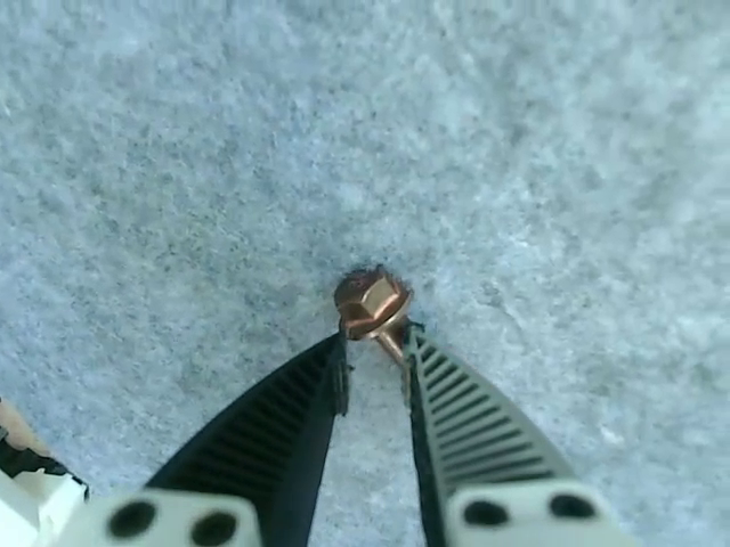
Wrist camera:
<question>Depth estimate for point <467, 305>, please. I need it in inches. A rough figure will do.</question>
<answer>Roughly 5in.</answer>
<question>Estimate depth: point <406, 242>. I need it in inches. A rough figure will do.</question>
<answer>Roughly 5in.</answer>
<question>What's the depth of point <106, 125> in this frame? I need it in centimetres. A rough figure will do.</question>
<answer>Roughly 12cm.</answer>
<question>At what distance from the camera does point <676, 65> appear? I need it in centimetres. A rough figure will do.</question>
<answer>Roughly 9cm.</answer>
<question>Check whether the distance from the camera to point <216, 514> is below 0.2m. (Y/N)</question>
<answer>Y.</answer>
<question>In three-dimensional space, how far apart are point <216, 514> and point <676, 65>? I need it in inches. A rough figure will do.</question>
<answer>Roughly 4in.</answer>
